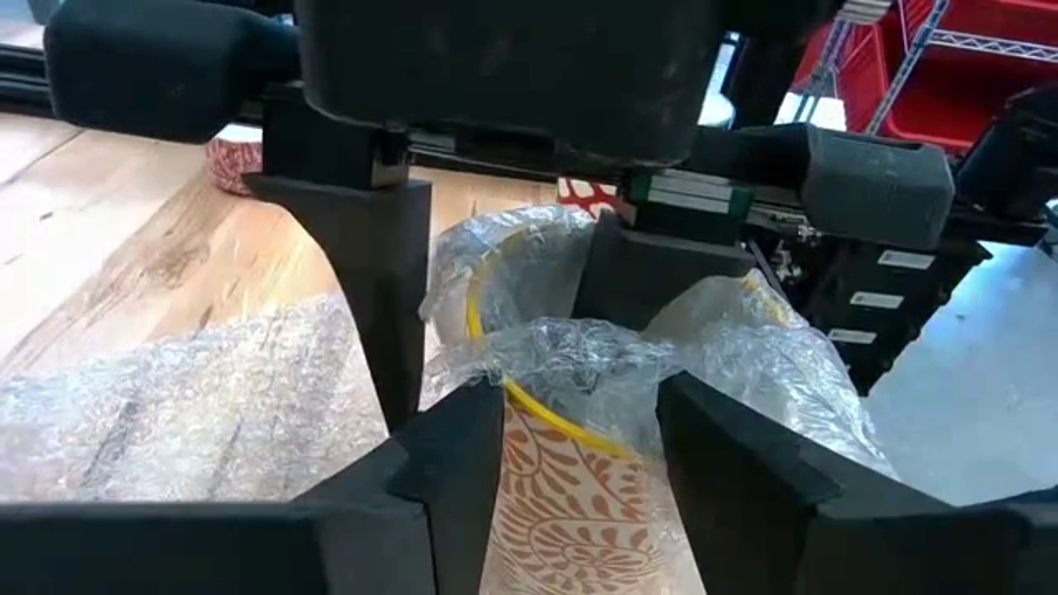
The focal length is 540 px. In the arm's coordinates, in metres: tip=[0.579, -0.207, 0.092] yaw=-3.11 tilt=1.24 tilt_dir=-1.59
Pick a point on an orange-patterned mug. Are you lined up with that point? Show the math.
Orange-patterned mug: at (571, 503)
Spot straight below the gripper: (582, 397)
Gap right in the picture ≈ 0.001 m
Gap up in the picture ≈ -0.011 m
Picture right, in the arm's axes = (cos(yaw), sin(yaw)) = (cos(-3.11), sin(-3.11)) = (-1.000, -0.032)
Picture up, in the arm's axes = (-sin(yaw), cos(yaw)) = (0.032, -1.000)
Move = gap right · picture right + gap up · picture up = 0.001 · (-1.000, -0.032) + (-0.011) · (0.032, -1.000) = (-0.001, 0.011) m
New position = tip + move = (0.579, -0.207) + (-0.001, 0.011) = (0.578, -0.196) m
Distance to move = √((-0.001)² + 0.011²) = 0.011 m
Lined up (within 0.02 m)? 0.011 < 0.02, so yes
